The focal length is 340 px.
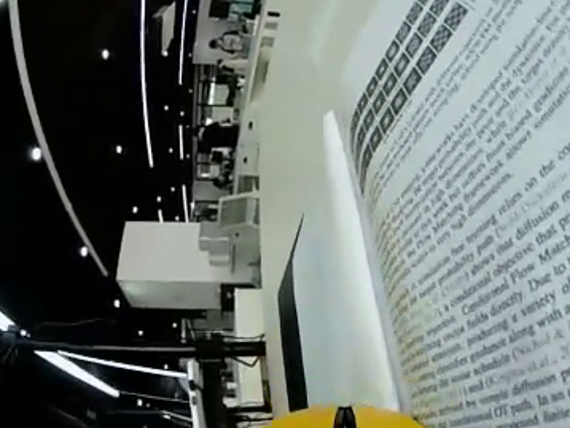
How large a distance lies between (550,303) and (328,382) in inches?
6.32

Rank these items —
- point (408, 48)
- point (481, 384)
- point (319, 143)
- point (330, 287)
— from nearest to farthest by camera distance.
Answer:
point (481, 384) → point (408, 48) → point (330, 287) → point (319, 143)

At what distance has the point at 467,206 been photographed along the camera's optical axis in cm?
7.1

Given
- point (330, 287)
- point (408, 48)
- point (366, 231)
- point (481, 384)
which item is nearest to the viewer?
point (481, 384)

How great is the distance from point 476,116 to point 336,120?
0.113m

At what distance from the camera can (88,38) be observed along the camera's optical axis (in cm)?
308.0

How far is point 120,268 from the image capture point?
13.994ft

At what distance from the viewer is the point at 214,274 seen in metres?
4.254

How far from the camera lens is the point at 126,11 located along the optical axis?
3.678m

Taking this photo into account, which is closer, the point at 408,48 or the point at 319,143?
the point at 408,48

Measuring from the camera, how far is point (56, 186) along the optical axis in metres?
2.859

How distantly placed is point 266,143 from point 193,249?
13.159ft

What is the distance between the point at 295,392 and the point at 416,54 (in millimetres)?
300

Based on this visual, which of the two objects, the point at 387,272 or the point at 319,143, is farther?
the point at 319,143

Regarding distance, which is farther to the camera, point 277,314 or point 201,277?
point 201,277

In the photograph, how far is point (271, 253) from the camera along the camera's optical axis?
1.713 ft

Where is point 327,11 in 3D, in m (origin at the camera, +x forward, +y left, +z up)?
(0.268, -0.031, 0.187)

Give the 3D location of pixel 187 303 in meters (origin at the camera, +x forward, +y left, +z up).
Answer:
(4.600, 1.440, -1.235)

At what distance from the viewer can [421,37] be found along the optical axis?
9.3 cm

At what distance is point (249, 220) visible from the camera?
3.421 m

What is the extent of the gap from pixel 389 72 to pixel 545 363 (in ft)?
0.356

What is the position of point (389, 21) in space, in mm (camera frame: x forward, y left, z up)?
(116, -38, 80)
